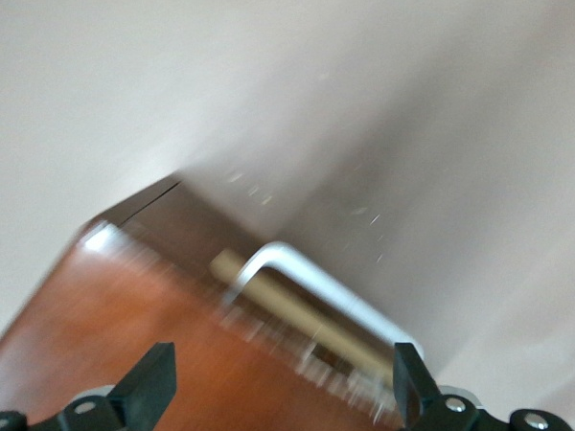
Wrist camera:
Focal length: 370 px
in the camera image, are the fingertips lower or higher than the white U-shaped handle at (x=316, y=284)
Lower.
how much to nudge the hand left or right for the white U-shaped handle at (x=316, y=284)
1.5 cm right.
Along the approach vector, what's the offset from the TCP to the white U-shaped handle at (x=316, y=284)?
Around 10.7 cm.
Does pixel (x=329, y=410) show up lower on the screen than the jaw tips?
Yes.
